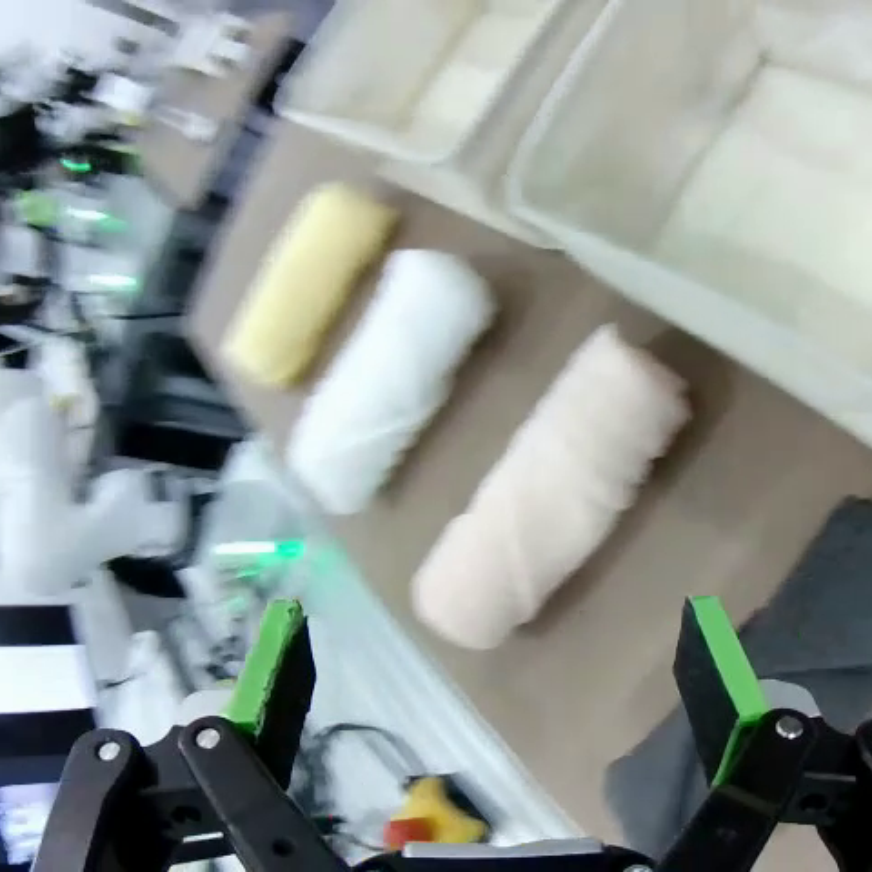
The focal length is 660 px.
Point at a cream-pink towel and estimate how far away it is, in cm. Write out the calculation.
Location: (554, 482)
Edges: (447, 640), (653, 359)
Apparent size = sqrt((653 - 447)**2 + (640 - 359)**2) = 348 px
Real size ~ 21.2 cm
Depth = focal length * real size / apparent size = 660 * 21.2 / 348 = 40.2 cm
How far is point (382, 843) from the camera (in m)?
0.691
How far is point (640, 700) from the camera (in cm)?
38.0
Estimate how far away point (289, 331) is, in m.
0.602
